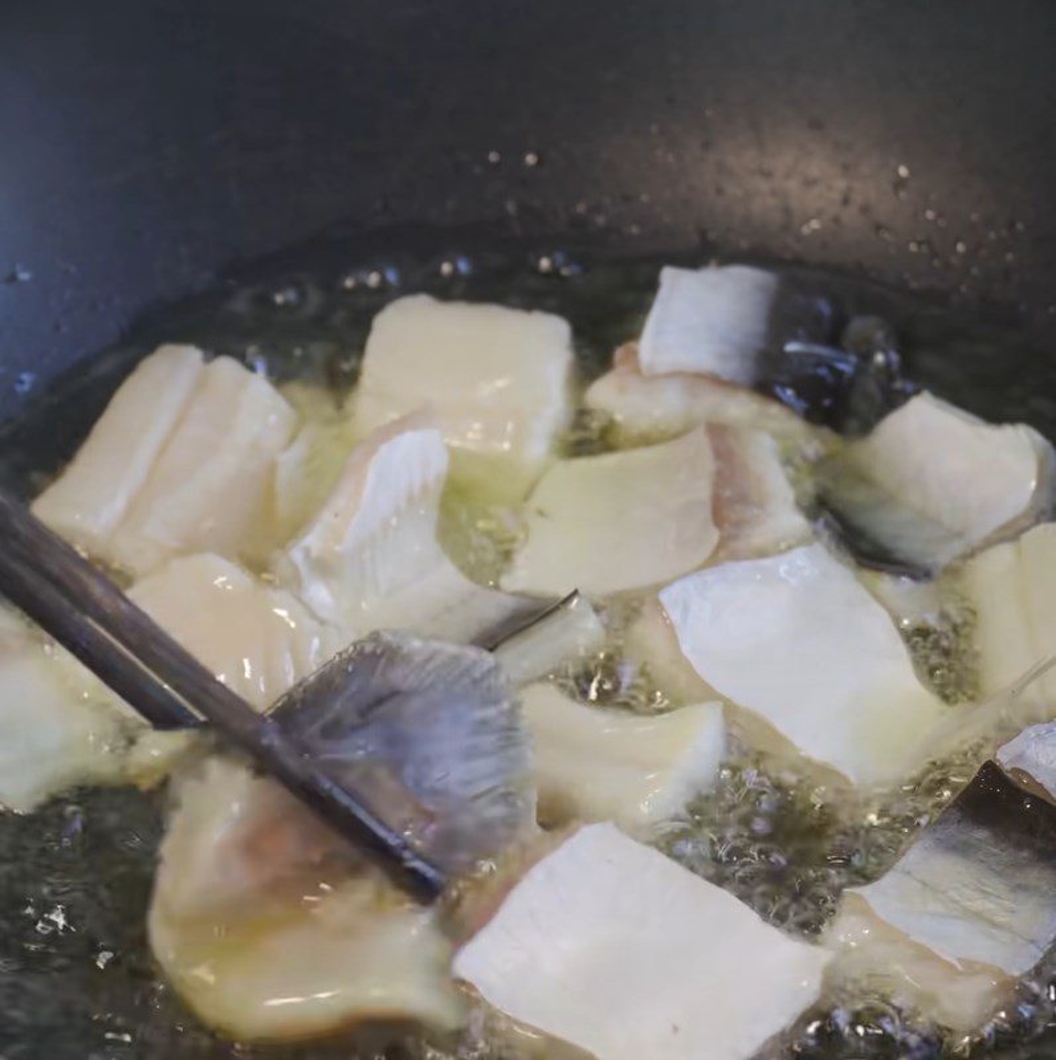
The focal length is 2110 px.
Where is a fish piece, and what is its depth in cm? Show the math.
Location: (286, 921)
Endpoints: (167, 836), (453, 1027)
Size in the image = √((453 - 167)² + (1027 - 836)²) = 344 px
Physical size ≈ 5.5 cm
Depth = focal length × physical size / size in the image = 2110 × 5.5 / 344 = 33.7 cm
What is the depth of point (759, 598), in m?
0.376
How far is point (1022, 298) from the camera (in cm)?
43.9
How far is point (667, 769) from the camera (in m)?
0.353
